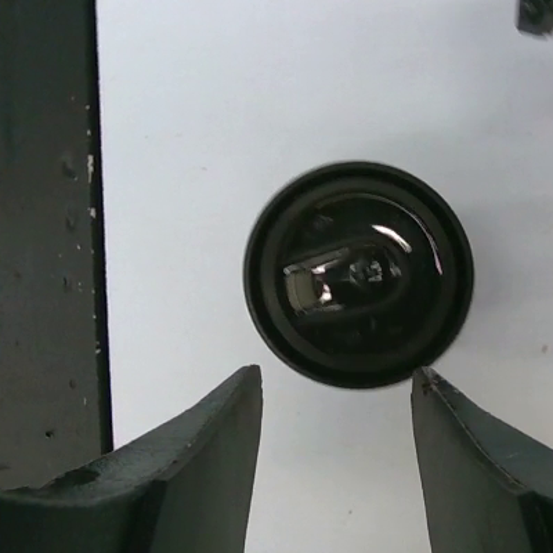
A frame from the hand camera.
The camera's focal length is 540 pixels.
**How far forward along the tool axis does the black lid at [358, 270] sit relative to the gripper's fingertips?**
That'd be 55 millimeters.

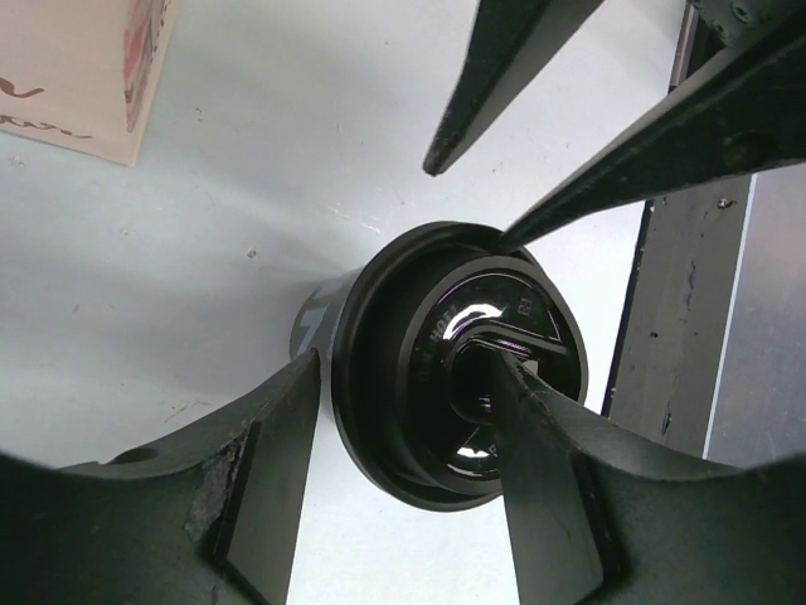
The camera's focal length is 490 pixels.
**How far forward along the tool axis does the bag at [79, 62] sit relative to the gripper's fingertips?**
That'd be 29 millimeters.

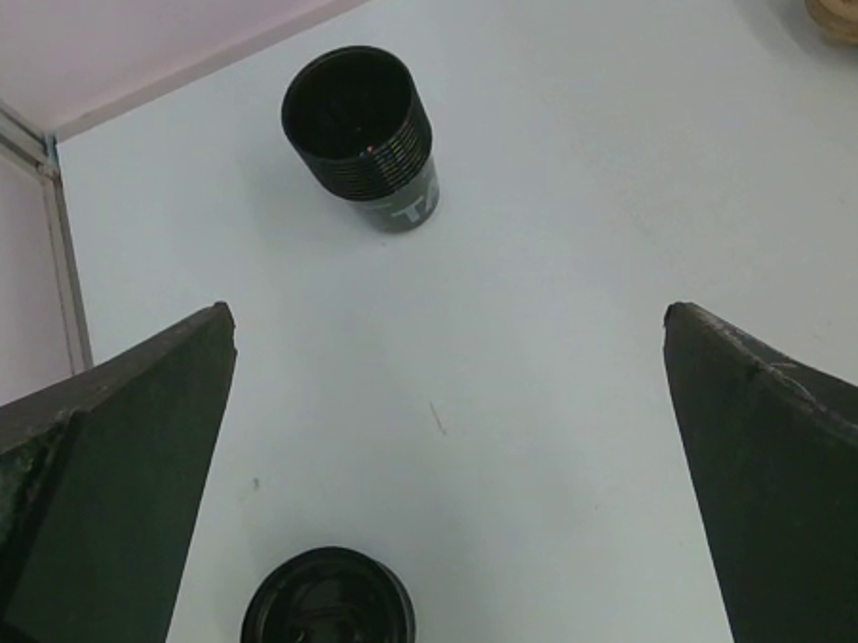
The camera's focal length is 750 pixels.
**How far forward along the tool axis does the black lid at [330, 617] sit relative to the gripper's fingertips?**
That'd be 18 millimeters.

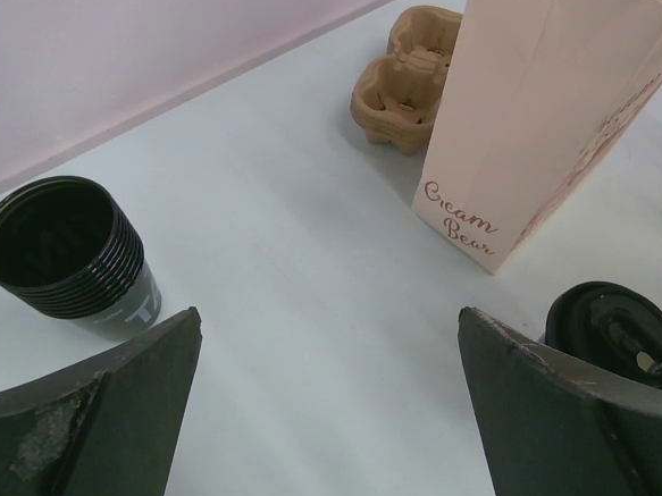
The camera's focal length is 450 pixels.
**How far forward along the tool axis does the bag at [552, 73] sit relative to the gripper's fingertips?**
That'd be 180 millimeters.

